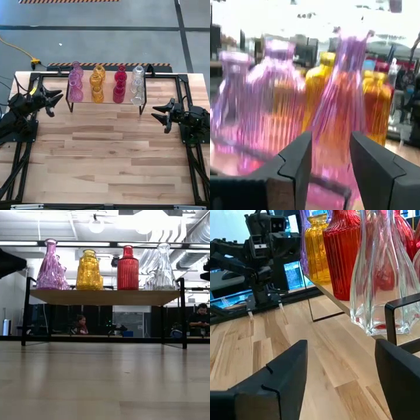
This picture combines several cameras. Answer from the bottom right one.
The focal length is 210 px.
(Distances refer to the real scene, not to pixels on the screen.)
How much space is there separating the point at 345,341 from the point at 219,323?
1.578 ft

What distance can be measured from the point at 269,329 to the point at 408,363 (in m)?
0.541

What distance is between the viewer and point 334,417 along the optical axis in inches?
11.10

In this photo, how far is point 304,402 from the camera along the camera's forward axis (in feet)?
1.041

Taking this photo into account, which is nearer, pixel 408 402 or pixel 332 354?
pixel 408 402

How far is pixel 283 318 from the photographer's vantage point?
0.645m

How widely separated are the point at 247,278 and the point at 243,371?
0.357 meters

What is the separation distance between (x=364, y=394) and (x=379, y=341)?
23.4 centimetres

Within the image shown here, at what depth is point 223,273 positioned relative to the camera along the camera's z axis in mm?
1323

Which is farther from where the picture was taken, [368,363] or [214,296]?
[214,296]

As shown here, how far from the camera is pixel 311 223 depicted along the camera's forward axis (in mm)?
343

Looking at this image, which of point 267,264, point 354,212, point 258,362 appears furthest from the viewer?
point 267,264

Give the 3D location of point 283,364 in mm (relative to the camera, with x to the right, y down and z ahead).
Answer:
(-12, 18, 76)

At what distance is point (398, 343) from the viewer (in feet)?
0.502

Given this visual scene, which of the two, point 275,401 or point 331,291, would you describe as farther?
point 331,291

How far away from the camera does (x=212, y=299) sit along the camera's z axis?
3.546 feet

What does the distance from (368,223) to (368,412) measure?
0.776 feet

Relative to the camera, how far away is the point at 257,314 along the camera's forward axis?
72.8 centimetres

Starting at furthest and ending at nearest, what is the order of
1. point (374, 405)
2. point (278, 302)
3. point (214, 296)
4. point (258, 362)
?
1. point (214, 296)
2. point (278, 302)
3. point (258, 362)
4. point (374, 405)

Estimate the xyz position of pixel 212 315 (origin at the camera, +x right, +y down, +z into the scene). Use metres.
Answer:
(-0.369, 0.000, 0.758)

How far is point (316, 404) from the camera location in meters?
0.309

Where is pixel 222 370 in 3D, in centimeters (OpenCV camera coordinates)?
(-19.6, 11.8, 44.4)

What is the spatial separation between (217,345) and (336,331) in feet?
1.054
